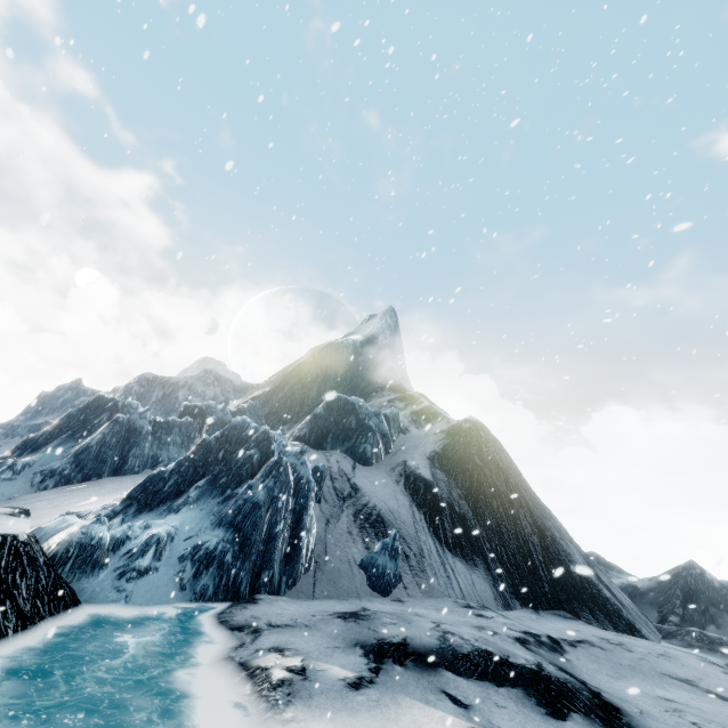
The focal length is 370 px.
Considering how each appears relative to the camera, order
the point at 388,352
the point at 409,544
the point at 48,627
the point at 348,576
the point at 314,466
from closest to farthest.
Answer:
the point at 48,627 < the point at 348,576 < the point at 409,544 < the point at 314,466 < the point at 388,352

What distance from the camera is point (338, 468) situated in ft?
63.2

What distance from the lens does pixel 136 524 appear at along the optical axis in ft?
34.8

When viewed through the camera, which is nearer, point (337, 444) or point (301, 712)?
point (301, 712)

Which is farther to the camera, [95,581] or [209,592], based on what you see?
[209,592]

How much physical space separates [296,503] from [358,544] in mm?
3135

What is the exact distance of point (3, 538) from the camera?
658 centimetres

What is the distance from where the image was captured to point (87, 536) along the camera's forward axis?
8652 mm

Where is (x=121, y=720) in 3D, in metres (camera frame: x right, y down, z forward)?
(-3.10, 4.58, 4.64)

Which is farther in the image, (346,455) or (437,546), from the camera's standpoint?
(346,455)

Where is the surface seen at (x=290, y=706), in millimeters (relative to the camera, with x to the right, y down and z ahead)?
(-1028, 4820, 5081)

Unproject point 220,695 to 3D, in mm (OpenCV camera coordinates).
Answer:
(-2087, 4860, 5300)

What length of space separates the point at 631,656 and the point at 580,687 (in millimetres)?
5713

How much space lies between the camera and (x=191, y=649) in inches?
270

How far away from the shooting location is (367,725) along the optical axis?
503 cm

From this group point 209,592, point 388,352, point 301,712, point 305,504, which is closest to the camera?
point 301,712

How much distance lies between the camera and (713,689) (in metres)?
9.04

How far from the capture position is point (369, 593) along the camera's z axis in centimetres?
1249

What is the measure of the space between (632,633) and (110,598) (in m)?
19.9

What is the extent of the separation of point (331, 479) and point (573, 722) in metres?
13.3

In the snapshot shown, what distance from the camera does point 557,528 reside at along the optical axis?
2100 centimetres

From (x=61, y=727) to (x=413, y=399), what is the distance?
97.7ft

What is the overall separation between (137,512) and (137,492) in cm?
88
